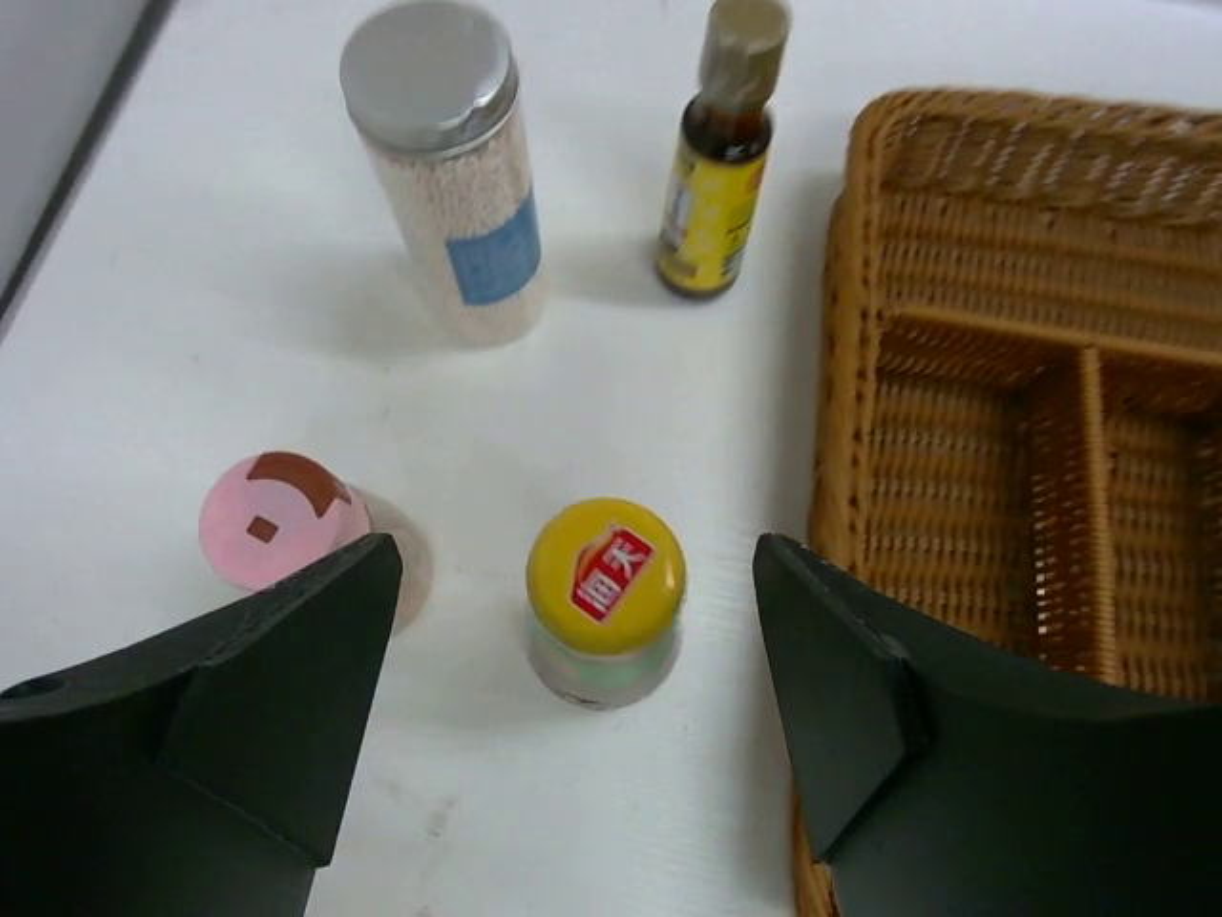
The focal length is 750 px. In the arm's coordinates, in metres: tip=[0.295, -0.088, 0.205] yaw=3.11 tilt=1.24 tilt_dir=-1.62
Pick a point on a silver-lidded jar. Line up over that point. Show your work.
Silver-lidded jar: pixel (426, 67)
Going straight down, the gripper lands at: (573, 552)
Offset right in the image ≈ -0.051 m
Offset up in the image ≈ 0.173 m
Image right, in the arm's axes = (cos(yaw), sin(yaw)) = (cos(3.11), sin(3.11)) = (-1.000, 0.032)
Image up, in the arm's axes = (-sin(yaw), cos(yaw)) = (-0.032, -1.000)
Move = offset right × image right + offset up × image up = -0.051 × (-1.000, 0.032) + 0.173 × (-0.032, -1.000) = (0.045, -0.175) m
New position = tip + move = (0.295, -0.088) + (0.045, -0.175) = (0.340, -0.263) m
Length of the move = √(0.045² + (-0.175)²) = 0.181 m
Lined up before the move (within 0.02 m)? 0.181 ≥ 0.02, so no
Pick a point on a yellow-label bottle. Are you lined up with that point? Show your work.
Yellow-label bottle: pixel (728, 125)
Going straight down, the gripper lands at: (573, 552)
Offset right in the image ≈ 0.057 m
Offset up in the image ≈ 0.182 m
Image right, in the arm's axes = (cos(yaw), sin(yaw)) = (cos(3.11), sin(3.11)) = (-1.000, 0.032)
Image up, in the arm's axes = (-sin(yaw), cos(yaw)) = (-0.032, -1.000)
Move = offset right × image right + offset up × image up = 0.057 × (-1.000, 0.032) + 0.182 × (-0.032, -1.000) = (-0.063, -0.180) m
New position = tip + move = (0.295, -0.088) + (-0.063, -0.180) = (0.232, -0.268) m
Length of the move = √((-0.063)² + (-0.180)²) = 0.191 m
Lined up (within 0.02 m)? 0.191 ≥ 0.02, so no
